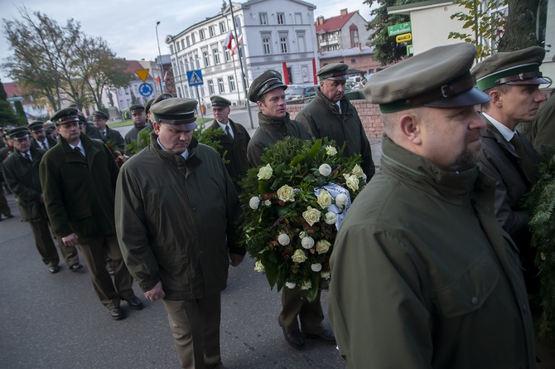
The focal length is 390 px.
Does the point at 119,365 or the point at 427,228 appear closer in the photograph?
the point at 427,228

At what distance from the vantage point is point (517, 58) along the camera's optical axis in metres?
2.55

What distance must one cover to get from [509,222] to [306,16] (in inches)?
2547

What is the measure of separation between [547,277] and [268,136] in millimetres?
2714

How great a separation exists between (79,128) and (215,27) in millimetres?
57736

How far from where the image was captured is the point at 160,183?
2.99 m

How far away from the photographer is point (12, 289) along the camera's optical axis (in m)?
5.82

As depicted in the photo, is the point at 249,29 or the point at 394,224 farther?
the point at 249,29

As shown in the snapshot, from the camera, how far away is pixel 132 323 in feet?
14.7

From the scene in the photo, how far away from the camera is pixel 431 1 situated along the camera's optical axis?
45.1ft

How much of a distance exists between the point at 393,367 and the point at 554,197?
145cm

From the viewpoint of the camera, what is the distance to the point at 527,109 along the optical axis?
2.56 metres

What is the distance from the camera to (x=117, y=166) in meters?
4.90

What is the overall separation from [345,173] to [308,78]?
60.0 metres

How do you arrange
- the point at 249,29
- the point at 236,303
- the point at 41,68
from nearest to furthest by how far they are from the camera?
the point at 236,303 < the point at 41,68 < the point at 249,29

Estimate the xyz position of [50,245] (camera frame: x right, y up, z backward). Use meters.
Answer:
(-3.75, -1.01, -6.46)

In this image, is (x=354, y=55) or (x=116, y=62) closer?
(x=116, y=62)

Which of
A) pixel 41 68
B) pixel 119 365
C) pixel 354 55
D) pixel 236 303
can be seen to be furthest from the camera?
pixel 354 55

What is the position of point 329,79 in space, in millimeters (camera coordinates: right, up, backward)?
(604, 1228, -4559)

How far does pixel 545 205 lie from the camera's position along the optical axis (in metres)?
2.12

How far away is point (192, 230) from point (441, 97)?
2.15 meters

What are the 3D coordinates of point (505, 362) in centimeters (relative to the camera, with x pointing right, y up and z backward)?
(84, -65, -143)

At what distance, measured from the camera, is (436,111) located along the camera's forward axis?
1437 millimetres
